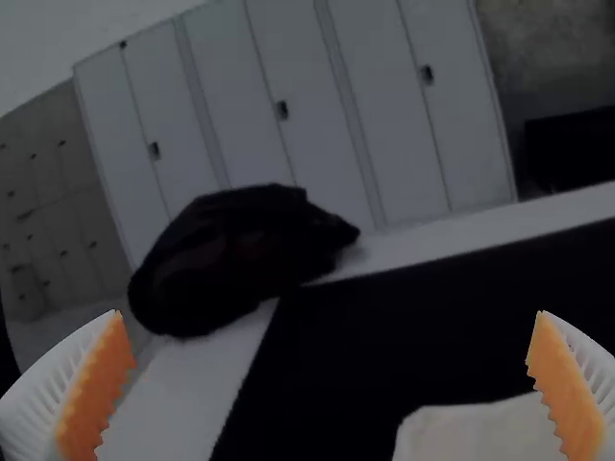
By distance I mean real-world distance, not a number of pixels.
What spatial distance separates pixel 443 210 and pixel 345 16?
1513 mm

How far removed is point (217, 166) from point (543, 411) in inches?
138.45

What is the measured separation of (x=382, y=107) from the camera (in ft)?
11.331

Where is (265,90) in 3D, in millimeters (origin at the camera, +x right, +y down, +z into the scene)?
(-479, -1025, 3494)

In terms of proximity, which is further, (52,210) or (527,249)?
(52,210)

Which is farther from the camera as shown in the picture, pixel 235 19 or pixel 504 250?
pixel 235 19

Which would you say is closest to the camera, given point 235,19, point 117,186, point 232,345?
point 232,345

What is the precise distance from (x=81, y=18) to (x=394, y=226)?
9.892 feet

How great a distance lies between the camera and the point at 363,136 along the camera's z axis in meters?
3.543

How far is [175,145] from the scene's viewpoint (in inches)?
145.48

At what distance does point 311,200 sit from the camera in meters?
3.743

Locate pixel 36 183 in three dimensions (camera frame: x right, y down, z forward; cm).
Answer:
(-258.6, -48.7, 387.7)

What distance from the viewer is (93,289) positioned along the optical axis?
4157mm

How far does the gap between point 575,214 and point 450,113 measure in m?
2.581

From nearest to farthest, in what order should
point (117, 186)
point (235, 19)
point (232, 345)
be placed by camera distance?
1. point (232, 345)
2. point (235, 19)
3. point (117, 186)

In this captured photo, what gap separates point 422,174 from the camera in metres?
3.590

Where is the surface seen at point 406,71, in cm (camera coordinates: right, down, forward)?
(47.6, -112.1, 334.7)

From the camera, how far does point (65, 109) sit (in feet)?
11.939

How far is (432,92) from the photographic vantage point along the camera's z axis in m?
3.378

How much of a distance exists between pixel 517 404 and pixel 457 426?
2.48 inches

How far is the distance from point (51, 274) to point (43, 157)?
1.085 meters

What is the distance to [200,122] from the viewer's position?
3.616m
